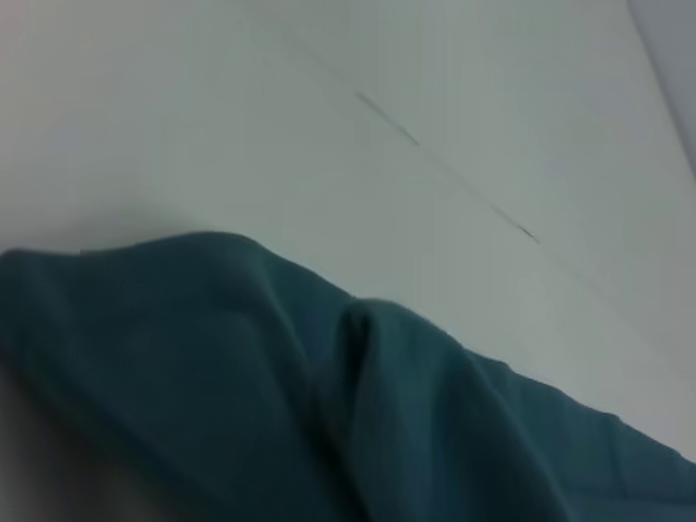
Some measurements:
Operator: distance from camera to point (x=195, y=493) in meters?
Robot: It's roughly 0.24 meters from the lens.
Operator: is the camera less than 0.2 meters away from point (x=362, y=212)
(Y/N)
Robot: N.
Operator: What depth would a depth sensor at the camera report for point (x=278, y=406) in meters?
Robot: I'd estimate 0.27 meters.
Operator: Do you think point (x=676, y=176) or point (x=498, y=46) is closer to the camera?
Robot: Going with point (x=498, y=46).
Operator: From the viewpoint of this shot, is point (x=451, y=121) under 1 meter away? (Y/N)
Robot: Y.
